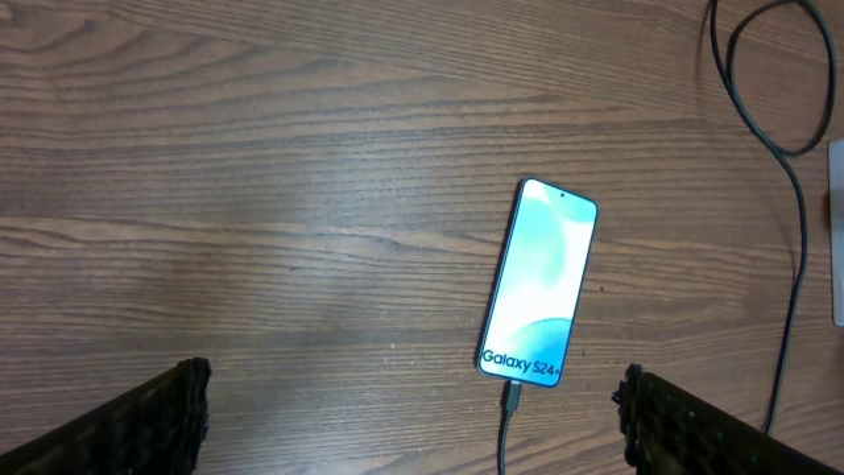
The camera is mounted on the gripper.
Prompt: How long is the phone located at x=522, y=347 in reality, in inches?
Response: Physically, the phone located at x=522, y=347 is about 6.1 in in length.

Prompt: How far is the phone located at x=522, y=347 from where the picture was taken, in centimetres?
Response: The depth of the phone located at x=522, y=347 is 33.2 cm.

